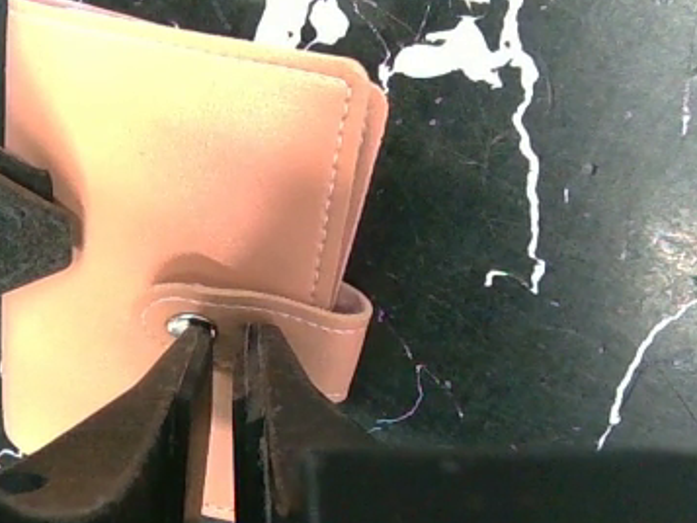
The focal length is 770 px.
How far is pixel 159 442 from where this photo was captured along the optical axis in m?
0.089

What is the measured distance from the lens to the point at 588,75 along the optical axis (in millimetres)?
135

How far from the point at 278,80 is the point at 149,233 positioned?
0.040m

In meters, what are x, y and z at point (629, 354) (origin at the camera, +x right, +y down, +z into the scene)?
(0.053, 0.018, 0.152)

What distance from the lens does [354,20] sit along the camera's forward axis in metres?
0.140

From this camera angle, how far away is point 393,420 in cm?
17.0

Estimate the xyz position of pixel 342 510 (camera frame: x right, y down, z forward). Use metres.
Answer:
(0.000, 0.012, 0.037)

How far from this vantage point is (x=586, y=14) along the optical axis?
0.131 meters

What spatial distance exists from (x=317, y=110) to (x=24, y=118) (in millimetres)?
61

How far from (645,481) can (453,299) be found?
121 millimetres

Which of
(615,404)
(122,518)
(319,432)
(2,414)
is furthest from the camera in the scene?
(2,414)

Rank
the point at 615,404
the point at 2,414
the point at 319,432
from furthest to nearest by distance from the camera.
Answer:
the point at 2,414 → the point at 615,404 → the point at 319,432

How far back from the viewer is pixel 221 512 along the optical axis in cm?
17.5

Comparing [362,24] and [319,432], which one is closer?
[319,432]

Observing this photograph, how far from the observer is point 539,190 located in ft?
0.473

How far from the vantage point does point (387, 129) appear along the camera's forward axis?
14.6 cm

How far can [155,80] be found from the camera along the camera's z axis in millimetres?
137

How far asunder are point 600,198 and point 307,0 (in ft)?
0.209

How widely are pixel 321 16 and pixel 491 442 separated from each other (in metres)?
0.094

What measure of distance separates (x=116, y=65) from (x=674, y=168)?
10.1 cm

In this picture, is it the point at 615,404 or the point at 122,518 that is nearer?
the point at 122,518

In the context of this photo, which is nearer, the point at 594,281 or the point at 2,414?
the point at 594,281

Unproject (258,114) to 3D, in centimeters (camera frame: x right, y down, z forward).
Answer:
(-1.6, -2.6, 13.6)
